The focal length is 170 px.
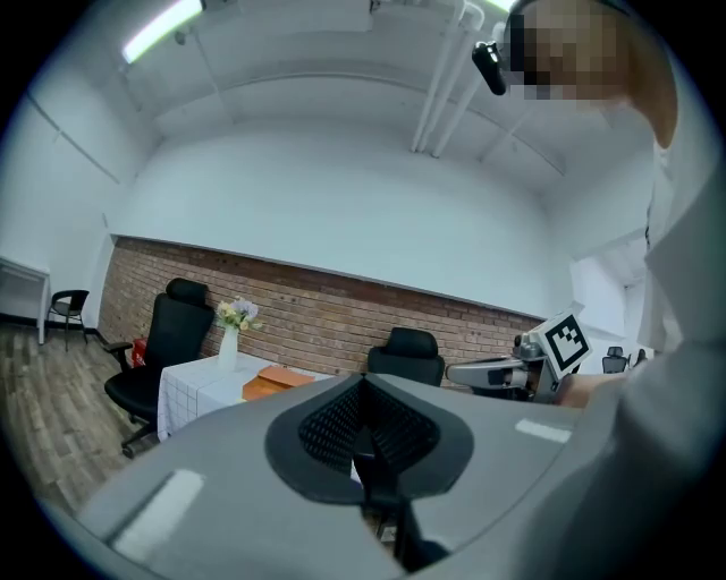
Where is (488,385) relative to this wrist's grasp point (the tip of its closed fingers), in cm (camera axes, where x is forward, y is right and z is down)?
(6.1, 15.3, 7.0)

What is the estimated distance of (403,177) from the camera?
4.163 feet

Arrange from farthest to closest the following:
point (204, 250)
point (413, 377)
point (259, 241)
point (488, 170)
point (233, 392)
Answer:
point (488, 170) > point (204, 250) > point (259, 241) > point (413, 377) > point (233, 392)

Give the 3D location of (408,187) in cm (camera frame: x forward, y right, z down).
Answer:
(125.2, 38.7, -83.0)

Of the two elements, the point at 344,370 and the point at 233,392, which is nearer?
the point at 233,392

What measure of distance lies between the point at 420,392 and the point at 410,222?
1.276 metres

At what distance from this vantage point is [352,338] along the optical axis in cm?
112.9

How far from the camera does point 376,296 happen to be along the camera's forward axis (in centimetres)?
119.8

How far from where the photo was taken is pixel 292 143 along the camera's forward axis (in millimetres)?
1245

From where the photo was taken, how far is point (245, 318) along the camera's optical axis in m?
0.742

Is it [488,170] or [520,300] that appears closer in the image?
[520,300]

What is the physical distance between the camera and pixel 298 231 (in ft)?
3.571

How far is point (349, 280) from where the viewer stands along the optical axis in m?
1.202

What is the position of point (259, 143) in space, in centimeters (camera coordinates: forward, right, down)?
(122.5, -100.2, -143.4)

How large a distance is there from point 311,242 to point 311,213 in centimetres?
23.4

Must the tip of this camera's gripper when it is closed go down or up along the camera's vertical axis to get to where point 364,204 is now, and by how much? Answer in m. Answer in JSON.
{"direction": "up", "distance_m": 0.672}

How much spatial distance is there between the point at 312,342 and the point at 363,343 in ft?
1.128

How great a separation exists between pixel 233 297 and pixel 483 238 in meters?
2.060

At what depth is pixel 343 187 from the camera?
118.9cm

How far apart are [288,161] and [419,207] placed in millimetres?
1164

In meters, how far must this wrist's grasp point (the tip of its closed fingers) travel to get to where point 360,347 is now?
1.068

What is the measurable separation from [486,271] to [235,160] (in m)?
2.438

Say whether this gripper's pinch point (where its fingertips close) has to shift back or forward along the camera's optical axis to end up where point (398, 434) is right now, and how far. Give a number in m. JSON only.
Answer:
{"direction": "back", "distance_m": 0.041}

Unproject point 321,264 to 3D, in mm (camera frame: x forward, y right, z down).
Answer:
(1061, -252, -155)

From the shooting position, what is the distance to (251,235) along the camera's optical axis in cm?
105.4

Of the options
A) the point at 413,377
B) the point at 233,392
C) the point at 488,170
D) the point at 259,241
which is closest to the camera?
the point at 233,392
